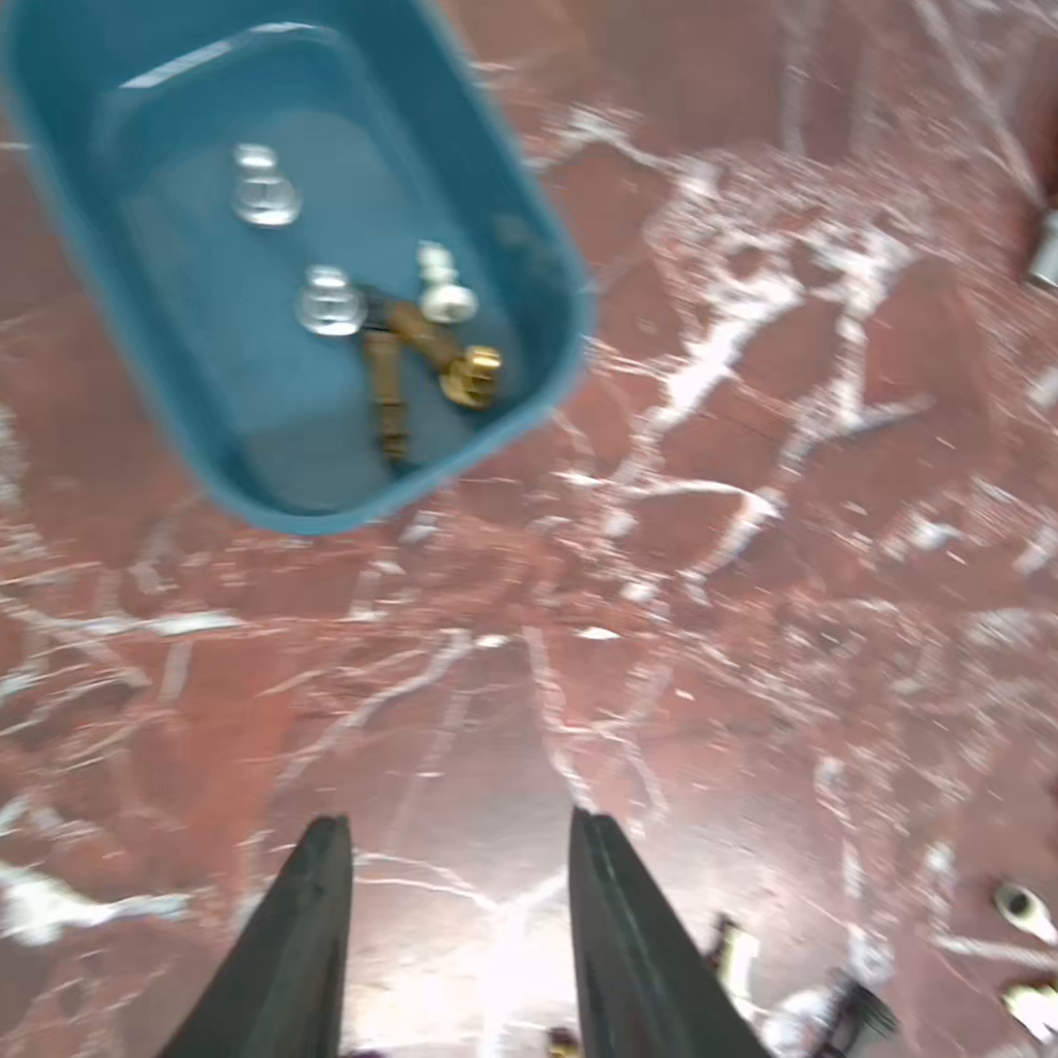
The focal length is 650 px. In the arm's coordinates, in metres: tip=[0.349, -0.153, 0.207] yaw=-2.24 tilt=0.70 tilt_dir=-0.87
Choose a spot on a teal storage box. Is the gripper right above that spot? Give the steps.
Teal storage box: at (52, 85)
Spot straight below the gripper: (387, 698)
Offset right in the image: about -0.145 m
Offset up in the image: about 0.236 m
Image right, in the arm's axes = (cos(yaw), sin(yaw)) = (cos(-2.24), sin(-2.24)) = (-0.620, -0.784)
Image up, in the arm's axes = (-sin(yaw), cos(yaw)) = (0.784, -0.620)
Move = offset right * image right + offset up * image up = -0.145 * (-0.620, -0.784) + 0.236 * (0.784, -0.620) = (0.275, -0.033) m
New position = tip + move = (0.349, -0.153) + (0.275, -0.033) = (0.624, -0.186) m
Length of the move = sqrt(0.275^2 + (-0.033)^2) = 0.277 m
Lined up (within 0.02 m)? 0.277 >= 0.02, so no
